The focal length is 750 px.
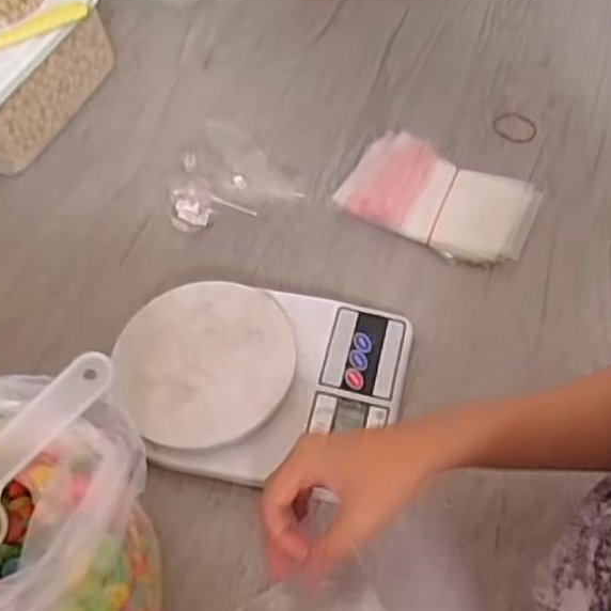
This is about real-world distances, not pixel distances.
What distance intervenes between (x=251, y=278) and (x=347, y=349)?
0.399ft

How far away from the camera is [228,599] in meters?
0.522

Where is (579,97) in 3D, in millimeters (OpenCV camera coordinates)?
(285, -216, 737)

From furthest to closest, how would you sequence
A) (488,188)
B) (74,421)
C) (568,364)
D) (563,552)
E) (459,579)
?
(488,188) > (568,364) > (459,579) > (563,552) > (74,421)

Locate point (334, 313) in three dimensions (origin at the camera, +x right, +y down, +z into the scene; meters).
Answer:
(0.025, 0.006, 0.605)

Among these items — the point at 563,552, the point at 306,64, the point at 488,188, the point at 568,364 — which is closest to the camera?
the point at 563,552

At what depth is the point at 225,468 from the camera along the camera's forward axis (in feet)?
1.782

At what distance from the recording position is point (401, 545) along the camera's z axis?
524mm

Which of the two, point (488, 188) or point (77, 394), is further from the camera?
point (488, 188)

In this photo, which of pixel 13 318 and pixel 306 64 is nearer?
pixel 13 318

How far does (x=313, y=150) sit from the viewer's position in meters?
0.720

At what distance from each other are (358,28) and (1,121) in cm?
39.2

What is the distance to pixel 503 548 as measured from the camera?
1.705 ft

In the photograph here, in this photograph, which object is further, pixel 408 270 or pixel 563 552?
pixel 408 270

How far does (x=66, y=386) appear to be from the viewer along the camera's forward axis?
1.195 feet

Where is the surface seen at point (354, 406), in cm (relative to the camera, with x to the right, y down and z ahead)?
(3.8, 7.5, 56.5)

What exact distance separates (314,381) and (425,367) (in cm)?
9.6

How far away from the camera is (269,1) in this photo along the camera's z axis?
873mm

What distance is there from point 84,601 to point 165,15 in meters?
0.698

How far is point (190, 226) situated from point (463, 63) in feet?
1.189

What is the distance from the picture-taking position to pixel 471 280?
0.633m

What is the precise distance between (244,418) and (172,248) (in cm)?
20.1

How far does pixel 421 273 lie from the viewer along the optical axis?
643 mm
